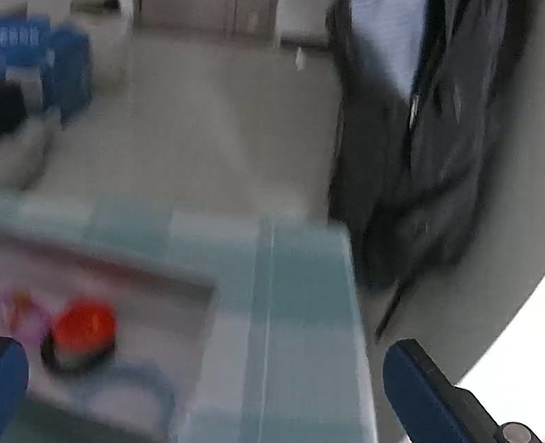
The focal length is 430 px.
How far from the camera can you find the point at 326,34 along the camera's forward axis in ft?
7.430

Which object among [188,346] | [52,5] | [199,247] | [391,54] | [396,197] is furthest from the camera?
[52,5]

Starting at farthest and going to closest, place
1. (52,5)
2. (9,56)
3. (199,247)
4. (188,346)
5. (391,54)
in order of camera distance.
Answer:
(52,5)
(9,56)
(391,54)
(199,247)
(188,346)

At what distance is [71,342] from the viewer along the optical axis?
0.763ft

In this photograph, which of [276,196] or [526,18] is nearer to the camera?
[526,18]

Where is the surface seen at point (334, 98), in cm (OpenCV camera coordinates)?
(27.5, -52.1, 176.7)

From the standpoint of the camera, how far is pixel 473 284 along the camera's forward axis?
0.454 m

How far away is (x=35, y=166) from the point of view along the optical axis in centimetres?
102.6

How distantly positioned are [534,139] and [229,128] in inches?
45.49

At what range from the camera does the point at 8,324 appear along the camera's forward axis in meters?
0.234

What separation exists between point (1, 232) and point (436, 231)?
1.328ft

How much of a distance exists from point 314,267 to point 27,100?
51.20 inches

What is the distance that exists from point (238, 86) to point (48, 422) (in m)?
1.683

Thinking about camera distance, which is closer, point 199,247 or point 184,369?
point 184,369

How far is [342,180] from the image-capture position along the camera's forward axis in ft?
1.632

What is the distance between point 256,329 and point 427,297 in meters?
0.379

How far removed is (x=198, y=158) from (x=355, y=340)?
3.377 feet

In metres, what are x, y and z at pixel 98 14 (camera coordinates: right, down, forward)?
(-0.599, -0.747, 1.301)

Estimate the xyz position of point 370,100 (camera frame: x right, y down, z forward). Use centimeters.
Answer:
(10.4, -12.5, 42.4)

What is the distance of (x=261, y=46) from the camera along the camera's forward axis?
2.218 m

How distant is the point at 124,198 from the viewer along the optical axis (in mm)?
1044

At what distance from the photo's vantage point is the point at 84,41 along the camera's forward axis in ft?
4.190

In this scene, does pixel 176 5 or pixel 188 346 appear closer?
pixel 188 346
